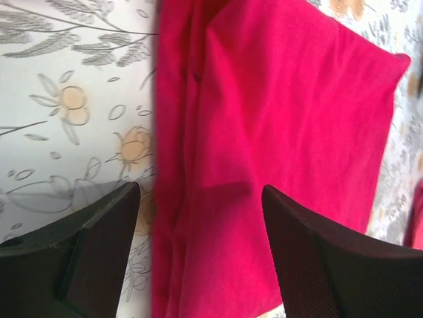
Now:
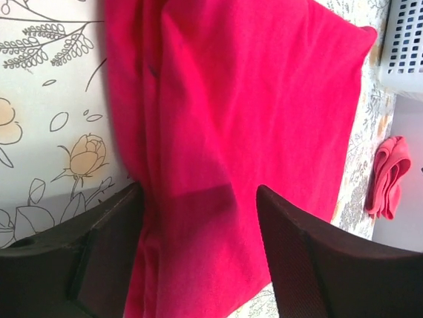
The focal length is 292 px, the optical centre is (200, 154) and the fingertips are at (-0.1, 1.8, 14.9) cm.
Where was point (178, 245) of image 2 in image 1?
[204, 235]
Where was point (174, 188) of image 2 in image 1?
[206, 178]
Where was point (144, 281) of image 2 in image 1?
[171, 267]
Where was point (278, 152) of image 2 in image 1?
[305, 163]
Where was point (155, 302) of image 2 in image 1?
[180, 288]
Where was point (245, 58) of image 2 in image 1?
[277, 72]
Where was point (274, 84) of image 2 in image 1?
[304, 99]
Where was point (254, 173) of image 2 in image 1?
[280, 181]
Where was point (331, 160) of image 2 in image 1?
[361, 181]
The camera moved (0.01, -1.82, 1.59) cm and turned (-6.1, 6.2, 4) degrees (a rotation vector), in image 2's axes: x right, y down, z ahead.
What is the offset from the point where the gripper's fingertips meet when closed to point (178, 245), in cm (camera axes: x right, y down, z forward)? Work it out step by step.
In image 1: (204, 235)
Lens distortion: small
Corrected for the turn = (204, 235) rotated by (6.1, -6.2, -4) degrees = (177, 203)
Shift in y = 203 - 245 = -42 px
Pixels from centre = 203 - 154 = 49 px
Depth = (focal length × move down - pixels from centre × move ahead) / shift = (292 × (-1.82) - 49 × 1.59) / (-42) = (-531.44 - 77.91) / (-42) = -609.35 / (-42) = 14.5 cm
Right of the camera = (x - centre x) × depth / focal length = (178 - 200) × 14.5 / 292 = -1.1 cm
Down from the camera = (y - centre y) × depth / focal length = (245 - 154) × 14.5 / 292 = 4.5 cm
From the fingertips = (right, down, depth) - fingertips = (-1.1, 4.5, 14.5) - (-0.1, 1.8, 14.9) = (-1.0, 2.7, -0.4) cm
Between the fingers? maybe
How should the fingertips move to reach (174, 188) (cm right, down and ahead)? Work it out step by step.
In image 1: (206, 178)
Lens distortion: small
Corrected for the turn = (206, 178) rotated by (6.1, -6.2, -4) degrees = (175, 148)
Shift in y = 148 - 188 = -40 px
Pixels from centre = 148 - 154 = -6 px
Depth = (focal length × move down - pixels from centre × move ahead) / shift = (292 × (-1.82) - (-6) × 1.59) / (-40) = (-531.44 - (-9.54)) / (-40) = -521.9 / (-40) = 13.0 cm
Right of the camera = (x - centre x) × depth / focal length = (174 - 200) × 13.0 / 292 = -1.2 cm
Down from the camera = (y - centre y) × depth / focal length = (188 - 154) × 13.0 / 292 = 1.5 cm
From the fingertips = (right, down, depth) - fingertips = (-1.2, 1.5, 13.0) - (-0.1, 1.8, 14.9) = (-1.1, -0.3, -1.9) cm
Between the fingers? maybe
